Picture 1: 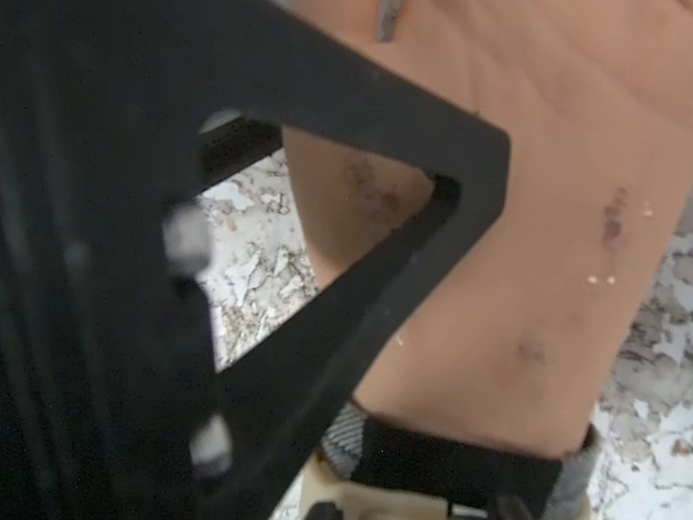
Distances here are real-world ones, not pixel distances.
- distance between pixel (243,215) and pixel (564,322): 9.5 cm
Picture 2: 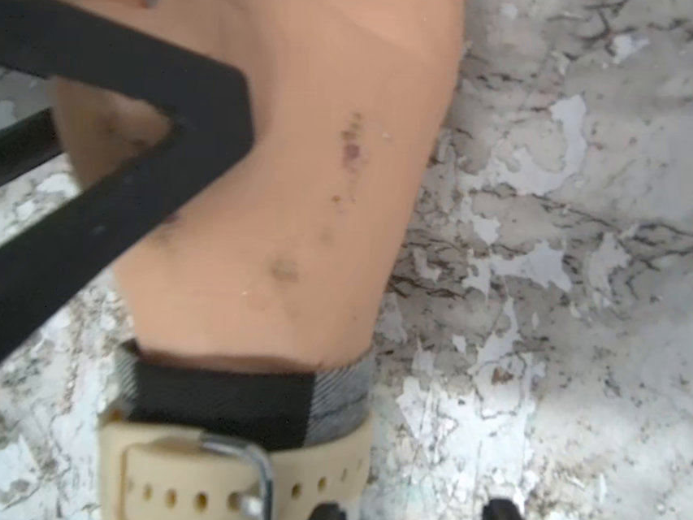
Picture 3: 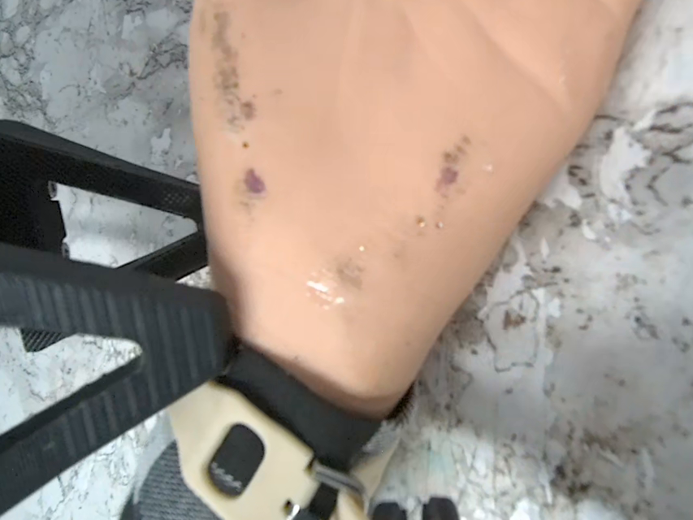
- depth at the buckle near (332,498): 10.0 cm
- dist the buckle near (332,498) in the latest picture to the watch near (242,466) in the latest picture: 1.7 cm
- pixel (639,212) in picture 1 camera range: 9.4 cm
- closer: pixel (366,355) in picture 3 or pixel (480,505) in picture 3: pixel (366,355) in picture 3
